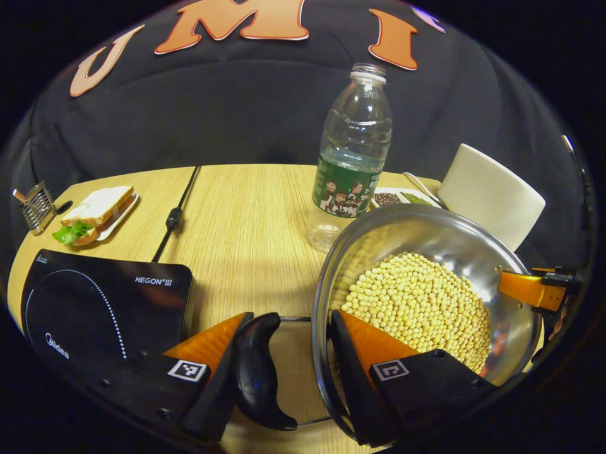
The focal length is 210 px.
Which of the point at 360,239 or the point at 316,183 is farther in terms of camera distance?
the point at 316,183

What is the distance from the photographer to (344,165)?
0.170 m

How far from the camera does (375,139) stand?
0.150 metres

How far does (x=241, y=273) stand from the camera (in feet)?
0.677

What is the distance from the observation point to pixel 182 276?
0.138 meters

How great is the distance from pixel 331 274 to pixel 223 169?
382 mm

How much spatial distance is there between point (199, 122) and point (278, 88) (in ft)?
0.601

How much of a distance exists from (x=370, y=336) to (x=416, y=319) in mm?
98

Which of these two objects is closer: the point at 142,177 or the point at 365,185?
the point at 365,185

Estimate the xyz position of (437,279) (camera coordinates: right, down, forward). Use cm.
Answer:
(16.4, 7.1, 19.4)

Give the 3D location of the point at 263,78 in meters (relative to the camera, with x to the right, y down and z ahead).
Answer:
(-0.069, -0.332, 0.282)

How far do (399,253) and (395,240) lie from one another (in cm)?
2.5

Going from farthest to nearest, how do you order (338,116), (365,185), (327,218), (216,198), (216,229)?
(216,198), (216,229), (327,218), (365,185), (338,116)

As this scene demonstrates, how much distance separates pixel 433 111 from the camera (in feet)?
1.144

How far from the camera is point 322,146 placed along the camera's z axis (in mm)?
178

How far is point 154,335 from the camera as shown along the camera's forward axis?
87 millimetres

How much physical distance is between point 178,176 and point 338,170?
0.359 metres

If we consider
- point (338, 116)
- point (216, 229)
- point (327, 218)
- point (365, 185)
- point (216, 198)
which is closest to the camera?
point (338, 116)

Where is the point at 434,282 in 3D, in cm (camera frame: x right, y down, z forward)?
(15.8, 7.4, 19.2)

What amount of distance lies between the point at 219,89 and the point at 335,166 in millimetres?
334

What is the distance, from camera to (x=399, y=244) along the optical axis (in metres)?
0.210

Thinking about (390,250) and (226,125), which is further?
(226,125)

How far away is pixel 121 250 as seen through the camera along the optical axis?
188mm
